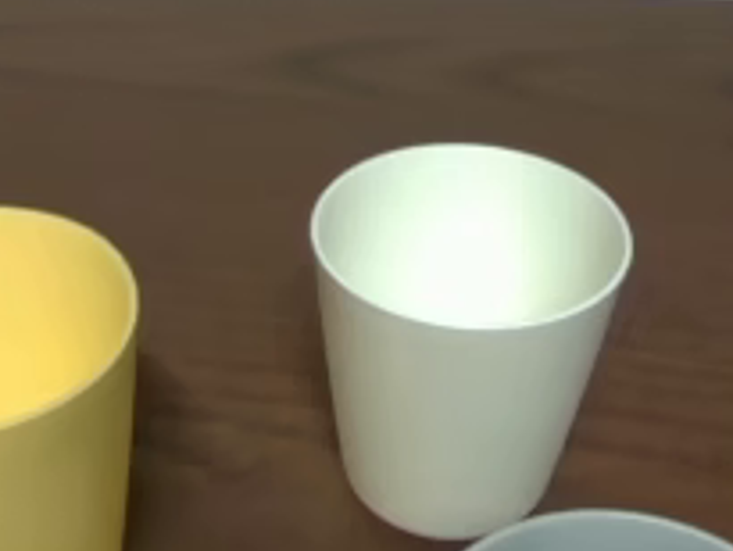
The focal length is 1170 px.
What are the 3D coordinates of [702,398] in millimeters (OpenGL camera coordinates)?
(104, -38, -359)

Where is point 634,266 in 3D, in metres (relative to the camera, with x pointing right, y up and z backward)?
(0.095, 0.004, -0.412)

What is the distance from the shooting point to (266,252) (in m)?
0.409

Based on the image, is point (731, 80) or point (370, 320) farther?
point (731, 80)

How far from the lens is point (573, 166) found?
0.462 m

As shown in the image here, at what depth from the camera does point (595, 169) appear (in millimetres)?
460

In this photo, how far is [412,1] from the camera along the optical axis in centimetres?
57.5

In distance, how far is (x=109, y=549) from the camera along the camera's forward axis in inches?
11.18

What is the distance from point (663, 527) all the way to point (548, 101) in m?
0.319

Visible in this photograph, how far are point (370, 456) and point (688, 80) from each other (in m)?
0.298

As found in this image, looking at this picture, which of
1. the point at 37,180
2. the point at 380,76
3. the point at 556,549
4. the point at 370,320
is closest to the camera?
the point at 556,549

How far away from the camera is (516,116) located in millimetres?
492

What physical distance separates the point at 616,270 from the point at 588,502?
8.5 centimetres

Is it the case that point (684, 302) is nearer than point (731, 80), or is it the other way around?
point (684, 302)

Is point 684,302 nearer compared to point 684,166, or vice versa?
point 684,302

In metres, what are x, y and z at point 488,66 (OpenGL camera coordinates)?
(0.056, 0.096, -0.526)

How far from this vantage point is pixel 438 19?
1.843 feet

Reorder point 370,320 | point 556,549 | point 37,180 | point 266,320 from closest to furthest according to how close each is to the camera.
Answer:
point 556,549 → point 370,320 → point 266,320 → point 37,180

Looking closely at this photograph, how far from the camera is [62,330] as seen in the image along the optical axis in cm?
28.4

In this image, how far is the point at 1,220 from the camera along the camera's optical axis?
27.6 centimetres

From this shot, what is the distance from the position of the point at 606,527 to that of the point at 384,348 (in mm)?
72

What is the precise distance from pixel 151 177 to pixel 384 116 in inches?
4.09

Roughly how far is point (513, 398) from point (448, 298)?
0.062 m
